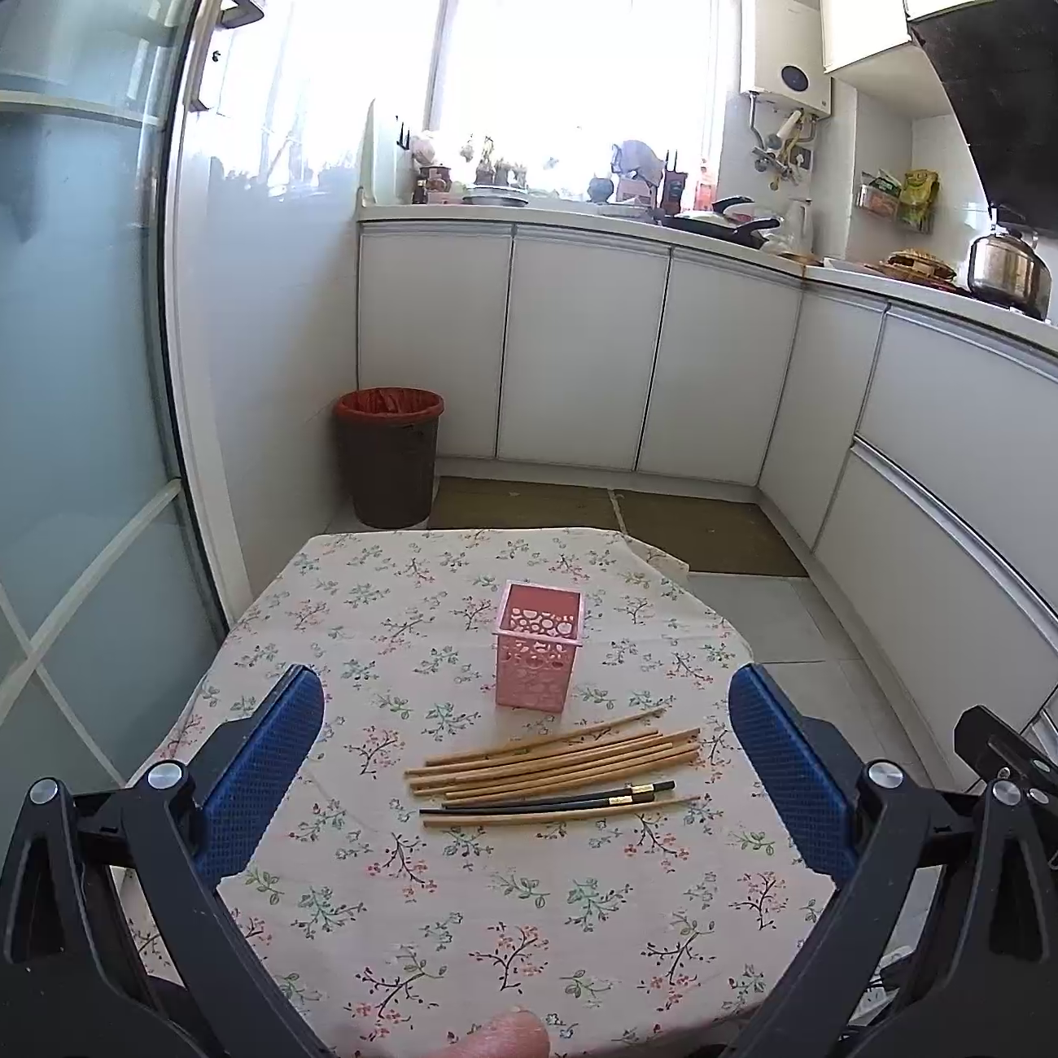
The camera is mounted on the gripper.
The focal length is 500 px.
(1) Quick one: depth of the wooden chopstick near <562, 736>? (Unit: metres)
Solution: 0.441 metres
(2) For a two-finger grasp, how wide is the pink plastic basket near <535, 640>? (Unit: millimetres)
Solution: 69 millimetres
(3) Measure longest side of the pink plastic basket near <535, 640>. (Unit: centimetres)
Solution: 11.9 centimetres
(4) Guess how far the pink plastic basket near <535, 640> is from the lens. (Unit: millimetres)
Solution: 422 millimetres
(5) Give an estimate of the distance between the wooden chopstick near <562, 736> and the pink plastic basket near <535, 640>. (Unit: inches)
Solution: 4.1 inches
